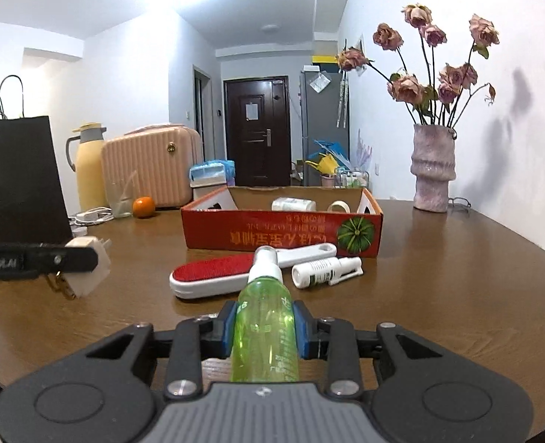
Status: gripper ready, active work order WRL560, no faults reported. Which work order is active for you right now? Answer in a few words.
Work order WRL560
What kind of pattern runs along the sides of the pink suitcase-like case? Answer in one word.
Ridges
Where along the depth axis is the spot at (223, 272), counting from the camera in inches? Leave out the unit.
12.5
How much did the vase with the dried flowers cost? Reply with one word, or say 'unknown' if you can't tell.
Unknown
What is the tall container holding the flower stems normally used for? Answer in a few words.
Holding and displaying flowers
